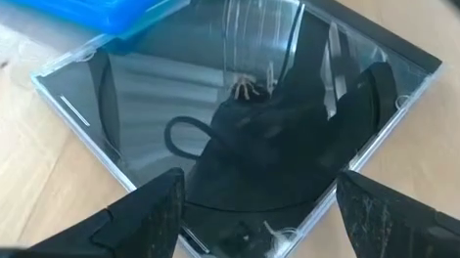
Operator: how far left-right is the dark case @ (235, 128) relative to the hand
Give it in millimetres.
Robot: left by 9
Operator: How far forward of the tool tip is the dark case @ (235, 128), along the tool axis (millimetres)?
Robot: 59
